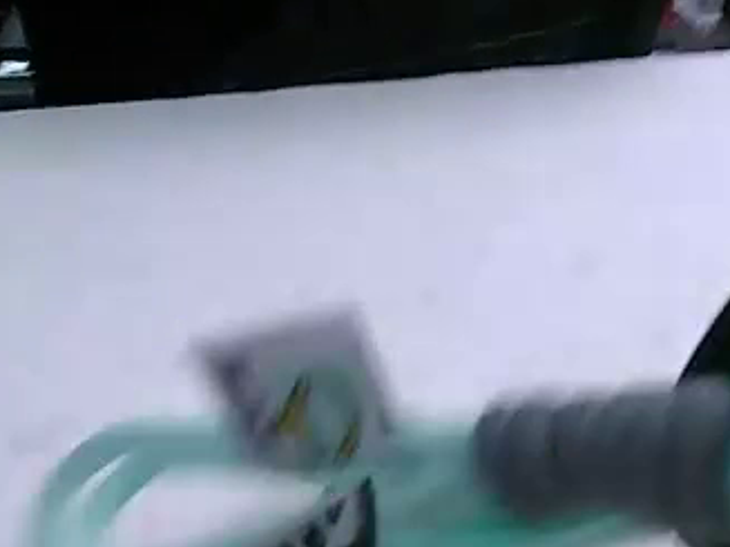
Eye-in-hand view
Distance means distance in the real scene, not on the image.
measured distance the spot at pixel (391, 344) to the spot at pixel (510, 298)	5 cm
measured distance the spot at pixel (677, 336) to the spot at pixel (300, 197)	16 cm
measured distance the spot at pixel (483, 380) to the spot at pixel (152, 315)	12 cm
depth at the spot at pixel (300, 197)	42 cm
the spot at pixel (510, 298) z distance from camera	38 cm
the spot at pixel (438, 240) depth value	40 cm
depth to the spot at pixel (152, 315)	36 cm
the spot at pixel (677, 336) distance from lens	37 cm
